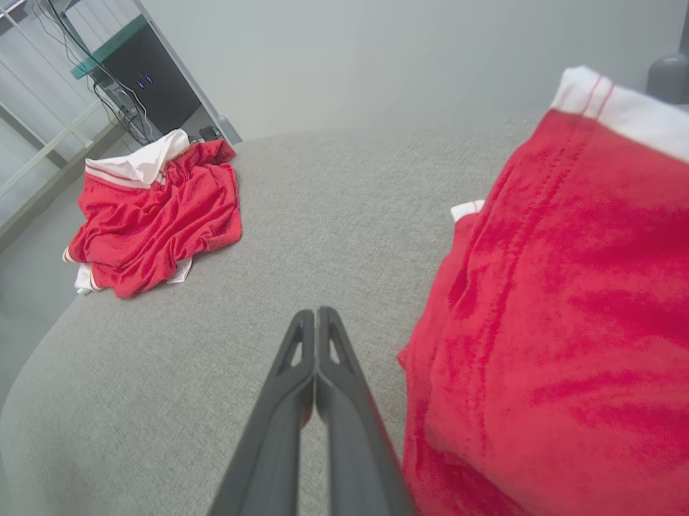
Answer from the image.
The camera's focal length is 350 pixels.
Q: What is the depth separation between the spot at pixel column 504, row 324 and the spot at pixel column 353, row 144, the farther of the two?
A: About 24 cm.
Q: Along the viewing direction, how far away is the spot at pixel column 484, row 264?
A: About 13 cm.
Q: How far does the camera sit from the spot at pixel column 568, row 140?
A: About 13 cm.
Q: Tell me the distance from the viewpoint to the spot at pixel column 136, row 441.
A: About 21 cm.
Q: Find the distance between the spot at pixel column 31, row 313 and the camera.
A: About 133 cm.
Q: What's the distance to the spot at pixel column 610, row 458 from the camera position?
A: About 9 cm.
